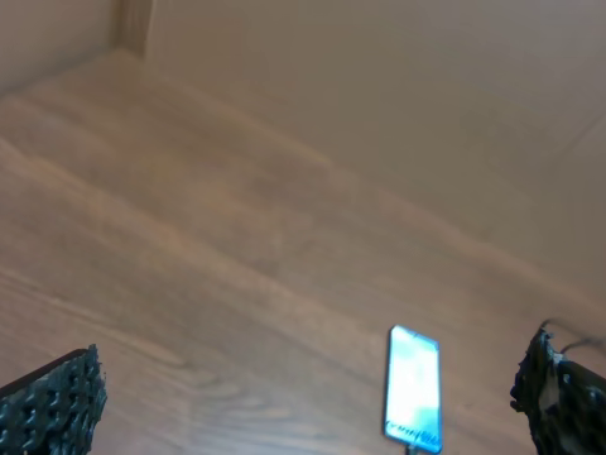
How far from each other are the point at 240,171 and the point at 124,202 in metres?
0.211

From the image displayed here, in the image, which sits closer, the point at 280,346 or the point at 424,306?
the point at 280,346

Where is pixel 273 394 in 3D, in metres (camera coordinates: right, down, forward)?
(-0.034, 0.191, 0.466)

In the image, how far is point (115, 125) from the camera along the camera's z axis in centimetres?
67.8

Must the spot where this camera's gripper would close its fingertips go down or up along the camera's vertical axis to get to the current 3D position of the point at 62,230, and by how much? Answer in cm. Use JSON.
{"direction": "up", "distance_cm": 3.0}

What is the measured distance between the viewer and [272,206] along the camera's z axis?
0.685 metres

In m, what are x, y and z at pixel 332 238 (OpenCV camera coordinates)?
(0.049, 0.018, 0.688)

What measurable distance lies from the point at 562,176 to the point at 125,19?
0.899 m

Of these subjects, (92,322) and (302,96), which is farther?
(302,96)

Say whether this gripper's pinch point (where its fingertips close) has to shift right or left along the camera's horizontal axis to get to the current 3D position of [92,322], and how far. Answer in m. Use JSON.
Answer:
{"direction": "left", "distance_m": 0.229}

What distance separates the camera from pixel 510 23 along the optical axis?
2.129ft

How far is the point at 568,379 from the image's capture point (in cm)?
8.0

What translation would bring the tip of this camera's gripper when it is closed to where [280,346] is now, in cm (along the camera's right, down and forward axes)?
(-2.6, 11.5, 41.7)

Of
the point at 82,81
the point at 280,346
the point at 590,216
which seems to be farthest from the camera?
the point at 590,216

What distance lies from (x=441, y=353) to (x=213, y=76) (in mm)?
664

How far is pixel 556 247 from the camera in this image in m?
0.842

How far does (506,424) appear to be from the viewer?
561 millimetres

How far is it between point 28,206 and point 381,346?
1.639 ft

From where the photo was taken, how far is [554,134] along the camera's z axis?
0.723 m

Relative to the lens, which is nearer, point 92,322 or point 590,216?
point 92,322

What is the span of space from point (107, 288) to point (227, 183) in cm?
27.2

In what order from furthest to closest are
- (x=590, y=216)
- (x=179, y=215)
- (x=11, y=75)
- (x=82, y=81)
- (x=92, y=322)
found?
(x=590, y=216) → (x=82, y=81) → (x=11, y=75) → (x=179, y=215) → (x=92, y=322)

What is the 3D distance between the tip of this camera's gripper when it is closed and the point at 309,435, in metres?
0.406

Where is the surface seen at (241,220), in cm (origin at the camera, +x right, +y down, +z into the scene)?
(-9.5, -1.1, 63.7)

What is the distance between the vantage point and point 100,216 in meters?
0.543

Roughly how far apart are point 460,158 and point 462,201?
9.6 centimetres

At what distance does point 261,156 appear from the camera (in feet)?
2.535
